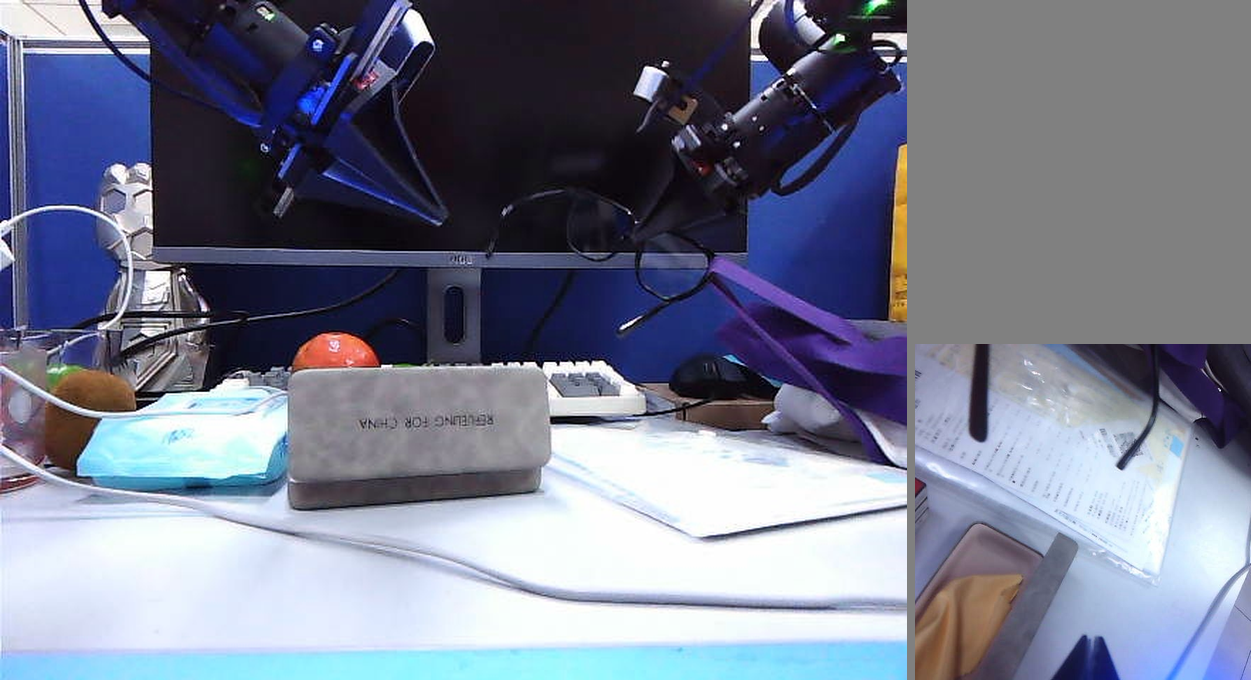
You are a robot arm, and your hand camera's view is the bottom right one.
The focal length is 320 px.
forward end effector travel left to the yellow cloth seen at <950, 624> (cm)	9
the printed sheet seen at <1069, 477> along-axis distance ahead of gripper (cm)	21
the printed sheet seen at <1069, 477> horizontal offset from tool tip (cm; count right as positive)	-4
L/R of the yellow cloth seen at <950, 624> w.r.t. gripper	left
